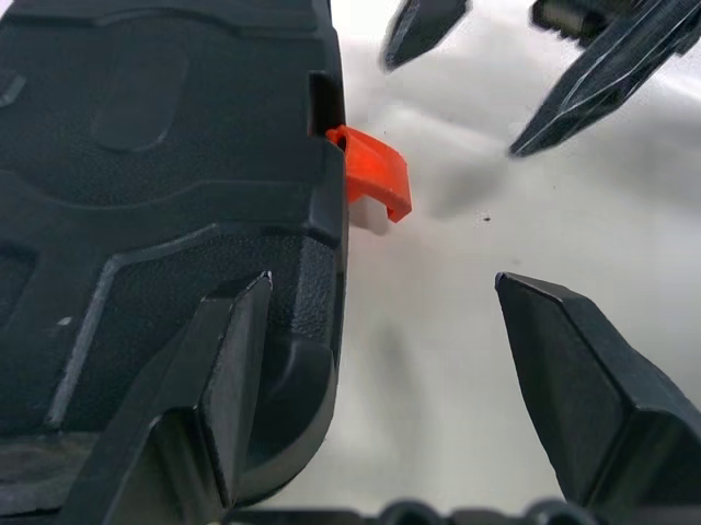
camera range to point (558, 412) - 3.0 inches.
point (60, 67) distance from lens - 5.7 inches.
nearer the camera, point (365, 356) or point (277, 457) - Point (277, 457).
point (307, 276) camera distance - 4.4 inches.
